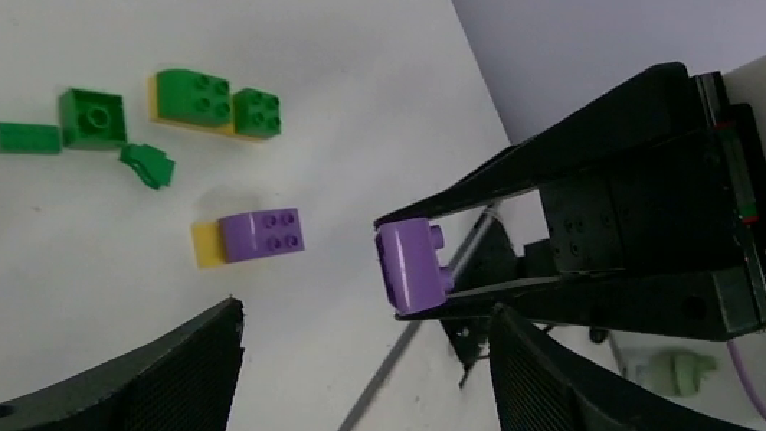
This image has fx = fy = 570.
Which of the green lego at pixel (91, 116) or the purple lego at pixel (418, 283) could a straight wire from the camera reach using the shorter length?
The purple lego

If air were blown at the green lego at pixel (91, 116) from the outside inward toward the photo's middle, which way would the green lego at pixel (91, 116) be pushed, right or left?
Right

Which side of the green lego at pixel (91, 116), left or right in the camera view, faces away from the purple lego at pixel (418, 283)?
Left

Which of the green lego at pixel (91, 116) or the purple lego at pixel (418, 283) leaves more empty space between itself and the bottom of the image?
The green lego

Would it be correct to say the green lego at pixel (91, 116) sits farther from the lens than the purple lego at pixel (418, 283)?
Yes

